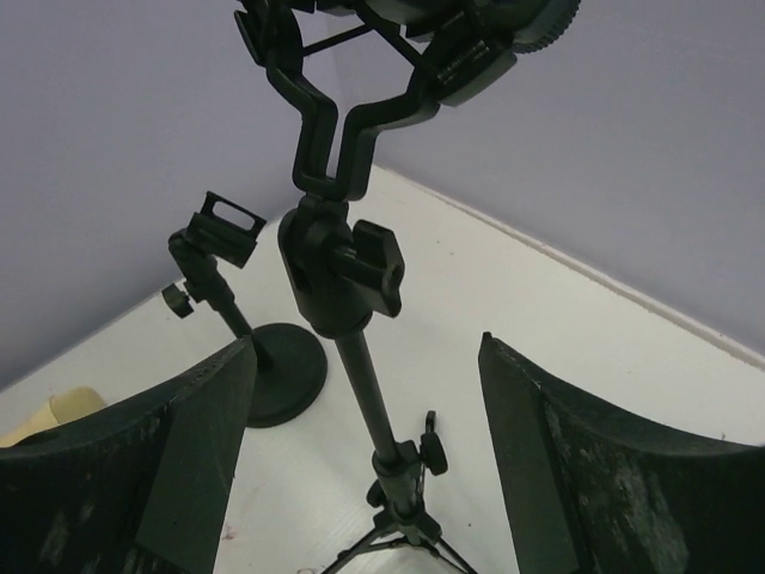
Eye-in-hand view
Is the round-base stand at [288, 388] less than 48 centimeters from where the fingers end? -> yes
